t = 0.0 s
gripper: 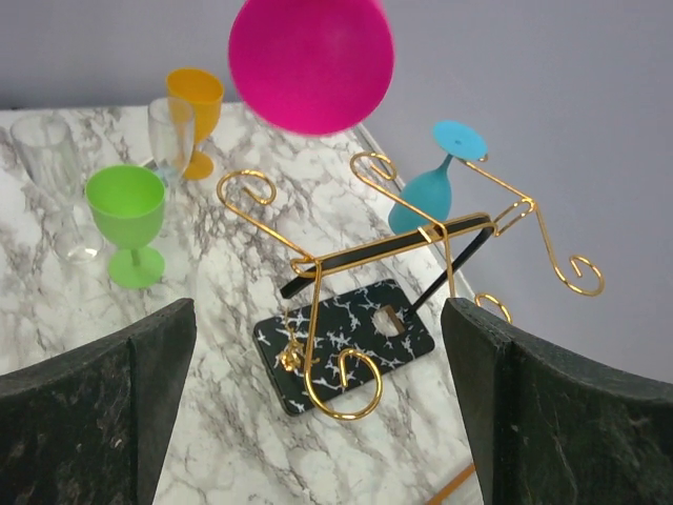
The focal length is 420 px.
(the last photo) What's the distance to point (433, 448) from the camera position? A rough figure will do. 583 mm
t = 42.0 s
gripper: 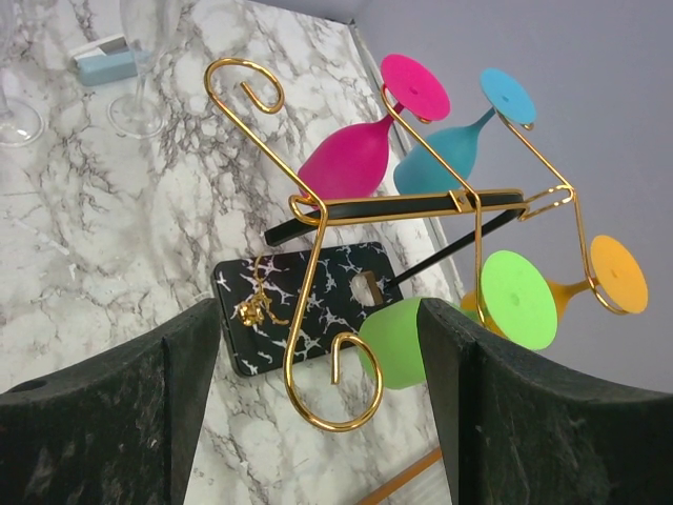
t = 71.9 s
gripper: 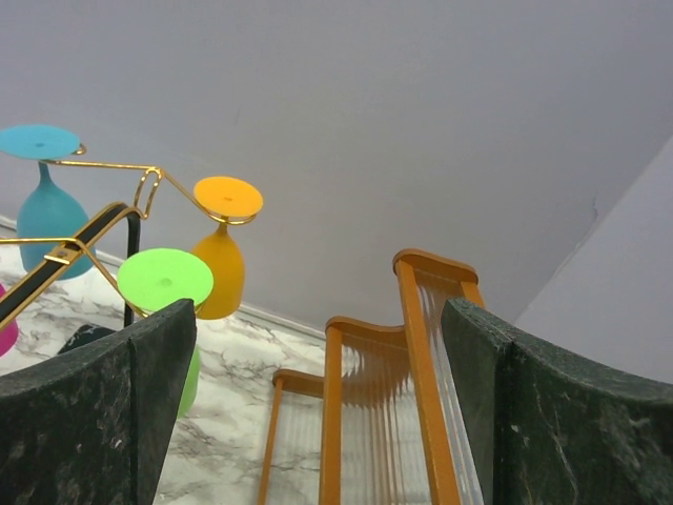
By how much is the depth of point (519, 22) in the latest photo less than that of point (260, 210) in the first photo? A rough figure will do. 258 mm
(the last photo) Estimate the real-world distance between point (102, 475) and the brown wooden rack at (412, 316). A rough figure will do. 354 mm
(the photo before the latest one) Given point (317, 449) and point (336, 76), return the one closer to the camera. point (317, 449)
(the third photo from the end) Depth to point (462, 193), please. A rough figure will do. 771 mm
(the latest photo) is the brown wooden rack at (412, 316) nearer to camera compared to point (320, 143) yes
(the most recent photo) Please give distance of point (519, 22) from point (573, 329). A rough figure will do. 410 mm
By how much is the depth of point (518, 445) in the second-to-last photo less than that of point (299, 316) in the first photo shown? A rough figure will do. 543 mm
